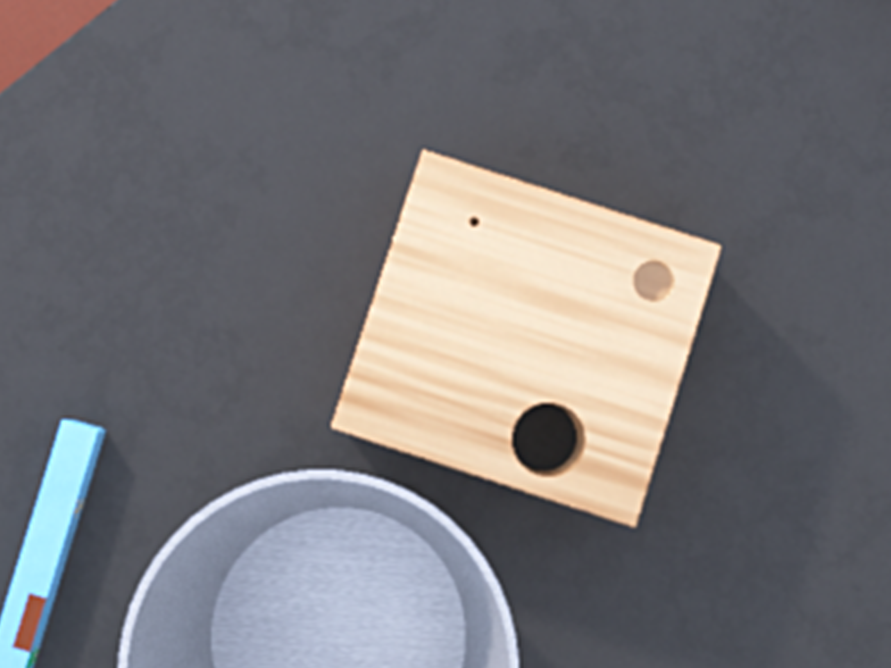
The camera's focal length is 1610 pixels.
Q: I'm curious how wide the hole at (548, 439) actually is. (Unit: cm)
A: 2.9
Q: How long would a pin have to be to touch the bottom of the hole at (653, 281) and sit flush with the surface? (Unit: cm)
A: 0.7
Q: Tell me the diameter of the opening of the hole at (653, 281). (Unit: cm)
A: 1.6
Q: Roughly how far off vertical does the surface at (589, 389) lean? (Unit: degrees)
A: 90
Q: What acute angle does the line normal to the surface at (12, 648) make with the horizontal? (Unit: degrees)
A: 90
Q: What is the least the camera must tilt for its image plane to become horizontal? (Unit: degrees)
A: 3
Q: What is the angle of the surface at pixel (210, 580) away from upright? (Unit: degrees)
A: 12
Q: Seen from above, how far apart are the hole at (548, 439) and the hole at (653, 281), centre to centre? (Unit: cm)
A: 7.3
